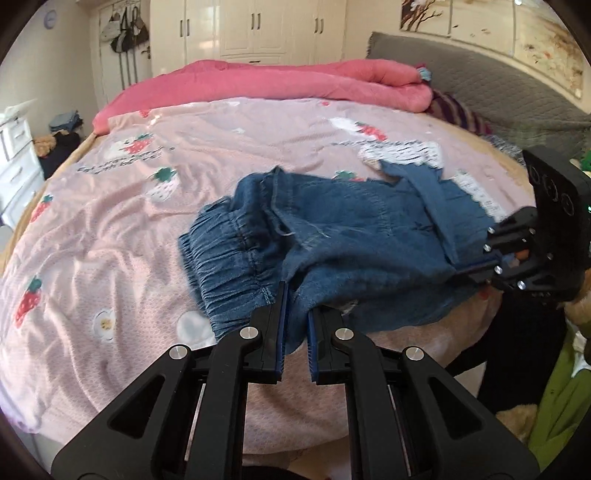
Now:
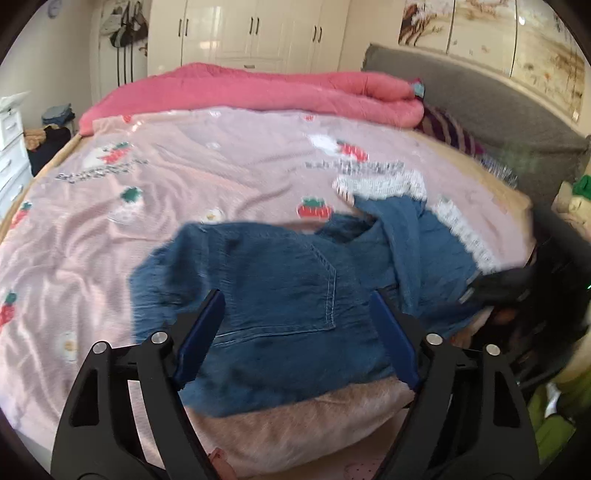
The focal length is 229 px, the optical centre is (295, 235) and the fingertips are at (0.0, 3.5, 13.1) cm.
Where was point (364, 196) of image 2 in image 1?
[389, 161]
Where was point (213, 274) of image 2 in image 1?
[284, 210]
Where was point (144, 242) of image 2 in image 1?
[185, 215]
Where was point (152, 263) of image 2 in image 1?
[216, 214]
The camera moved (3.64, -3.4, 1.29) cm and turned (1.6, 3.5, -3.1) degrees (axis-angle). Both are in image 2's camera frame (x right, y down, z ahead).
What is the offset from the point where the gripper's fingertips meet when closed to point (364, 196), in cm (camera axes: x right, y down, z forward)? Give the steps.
Same point in image 1: (389, 161)
Lens distortion: too large to triangulate
Estimated depth ≈ 34.6 cm
Right of the camera ≈ 10.8 cm
Down from the camera ≈ -6.2 cm
From the fingertips = (right, down, depth) - fingertips = (10.8, -6.2, 34.6) - (0.0, 3.5, 13.1) = (10.8, -9.7, 21.5) cm
Between the fingers? no
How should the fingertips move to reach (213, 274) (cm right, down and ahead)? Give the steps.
Same point in image 1: (284, 210)
Lens distortion: too large to triangulate
Estimated depth ≈ 16.1 cm
Right of the camera ≈ -6.1 cm
Down from the camera ≈ 2.8 cm
From the fingertips = (right, down, depth) - fingertips = (-6.1, 2.8, 16.1) - (0.0, 3.5, 13.1) = (-6.1, -0.7, 3.0) cm
Between the fingers? no
